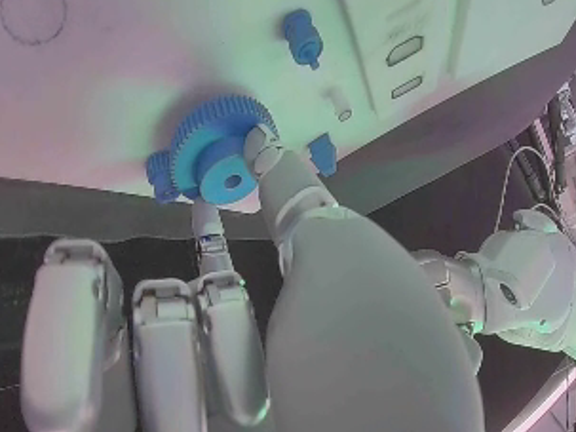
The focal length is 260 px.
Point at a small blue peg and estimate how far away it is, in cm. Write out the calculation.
Location: (301, 33)
Endpoints: (292, 12), (315, 69)
Size in pixels = sqrt((315 - 292)**2 + (69 - 12)**2) = 61 px
Real size ~ 2.3 cm
Distance from the camera = focal length * real size / size in pixels = 260 * 2.3 / 61 = 9.8 cm
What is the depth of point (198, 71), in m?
0.102
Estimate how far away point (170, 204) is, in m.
0.214
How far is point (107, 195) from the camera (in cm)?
16.3
